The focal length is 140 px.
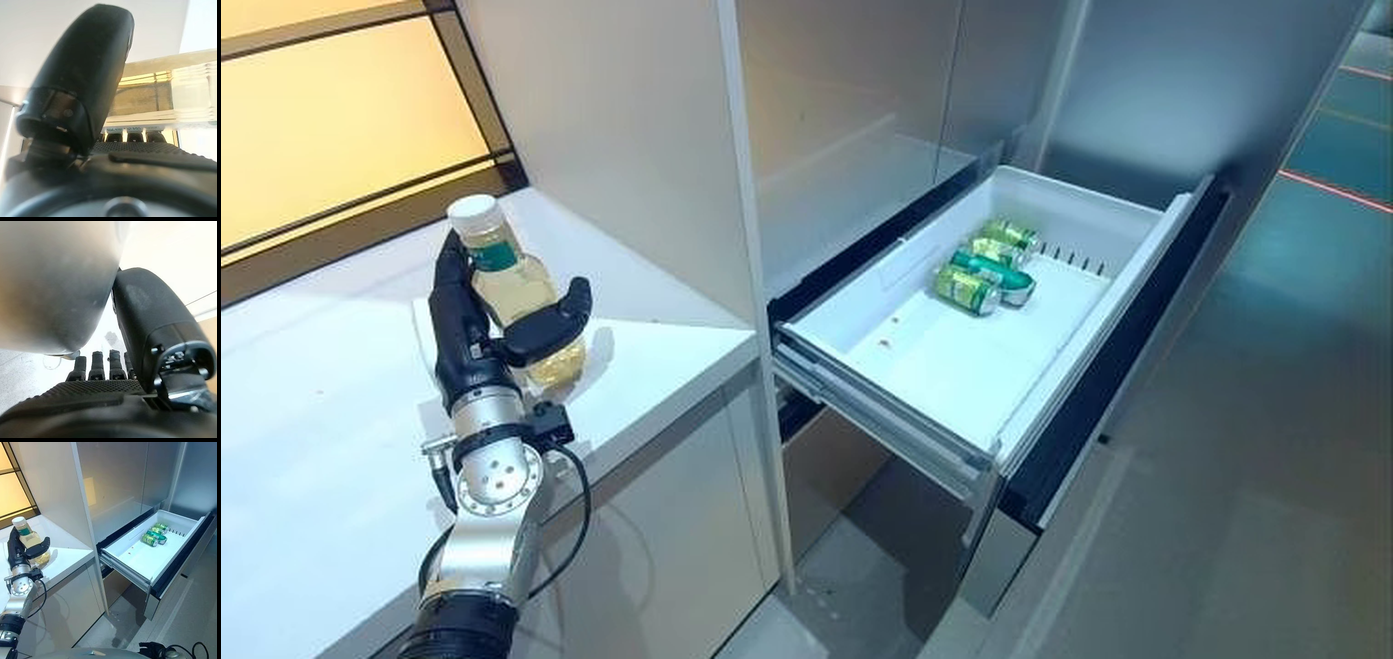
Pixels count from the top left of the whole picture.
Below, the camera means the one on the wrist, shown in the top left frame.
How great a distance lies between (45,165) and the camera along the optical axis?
5.5 cm

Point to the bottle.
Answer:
(204, 95)

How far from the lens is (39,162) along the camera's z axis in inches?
2.18

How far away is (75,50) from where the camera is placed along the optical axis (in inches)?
2.21

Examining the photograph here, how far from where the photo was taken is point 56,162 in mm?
55

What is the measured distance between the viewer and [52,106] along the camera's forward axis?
0.049m

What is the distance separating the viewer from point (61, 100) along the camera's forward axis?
5.0 centimetres

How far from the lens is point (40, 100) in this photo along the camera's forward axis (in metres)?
0.050
